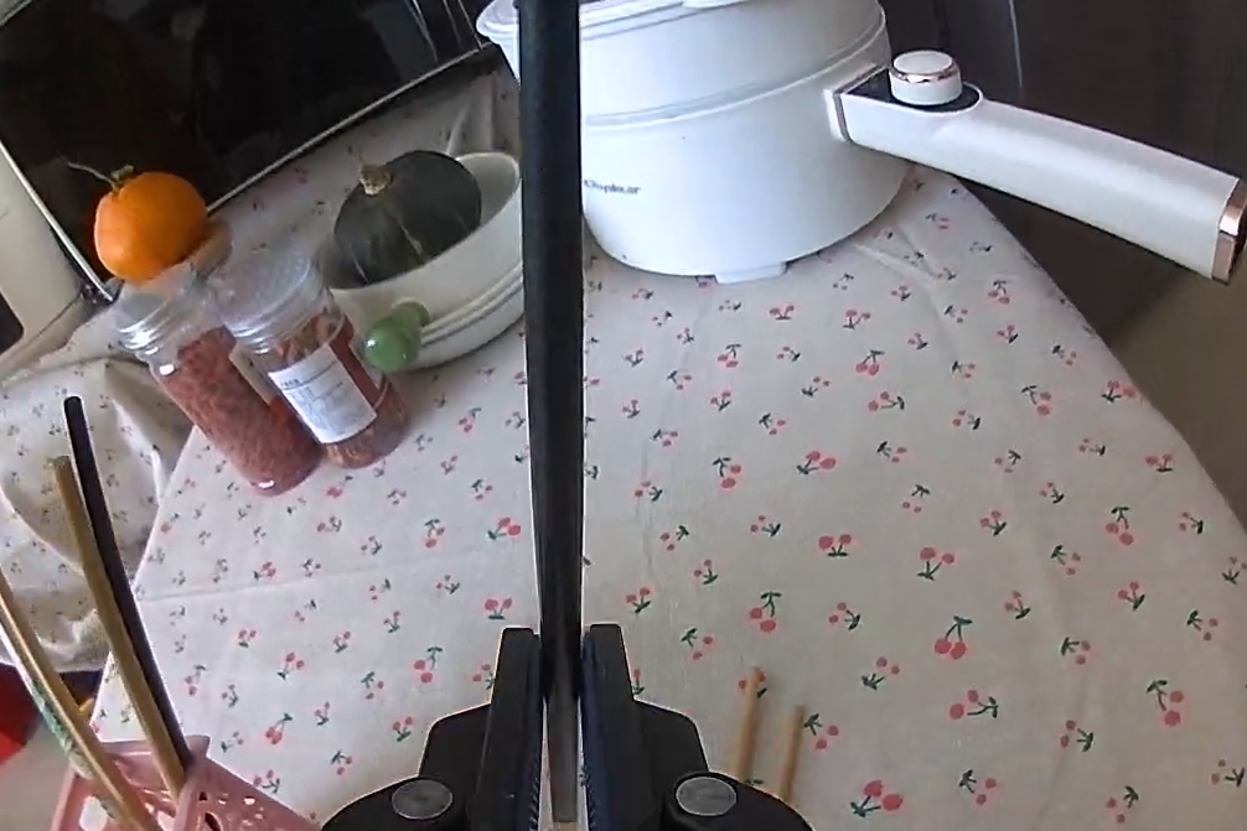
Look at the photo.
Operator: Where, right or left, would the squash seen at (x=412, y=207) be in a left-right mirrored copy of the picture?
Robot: right
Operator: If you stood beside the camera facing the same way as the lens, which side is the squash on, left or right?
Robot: left
